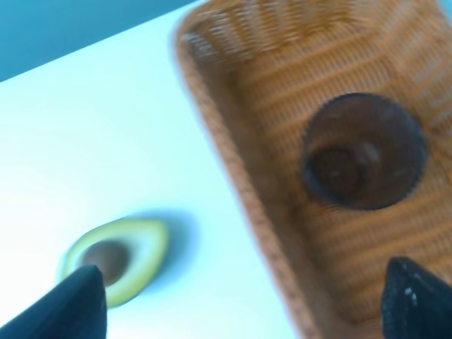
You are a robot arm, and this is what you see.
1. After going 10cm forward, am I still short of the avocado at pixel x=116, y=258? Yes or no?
Yes.
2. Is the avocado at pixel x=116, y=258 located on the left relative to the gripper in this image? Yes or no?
Yes.
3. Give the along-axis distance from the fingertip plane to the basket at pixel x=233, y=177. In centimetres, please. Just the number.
17.7
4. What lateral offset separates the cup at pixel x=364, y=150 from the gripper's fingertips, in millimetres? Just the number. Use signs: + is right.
105
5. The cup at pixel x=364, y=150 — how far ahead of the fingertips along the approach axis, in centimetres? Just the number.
22.0
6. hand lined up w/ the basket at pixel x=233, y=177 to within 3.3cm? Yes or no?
No.
